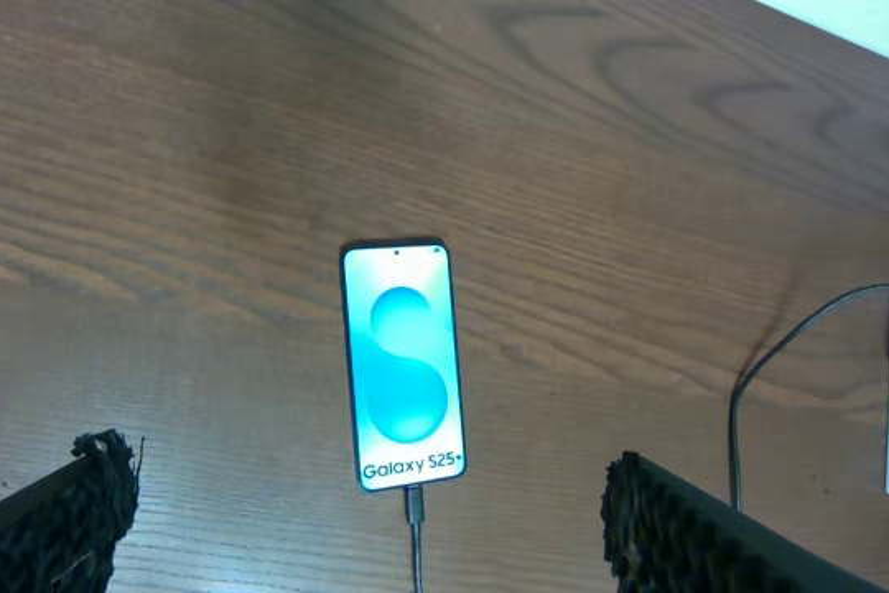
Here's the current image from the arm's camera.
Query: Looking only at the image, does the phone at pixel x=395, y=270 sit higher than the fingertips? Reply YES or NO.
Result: YES
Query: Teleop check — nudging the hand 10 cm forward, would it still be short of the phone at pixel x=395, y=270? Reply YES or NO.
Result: YES
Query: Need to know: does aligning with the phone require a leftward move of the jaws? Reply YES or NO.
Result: NO
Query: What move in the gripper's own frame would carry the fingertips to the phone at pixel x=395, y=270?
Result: right: 1.7 cm / down: 6.8 cm / forward: 25.6 cm
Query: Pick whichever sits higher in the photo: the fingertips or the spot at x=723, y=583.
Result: the fingertips
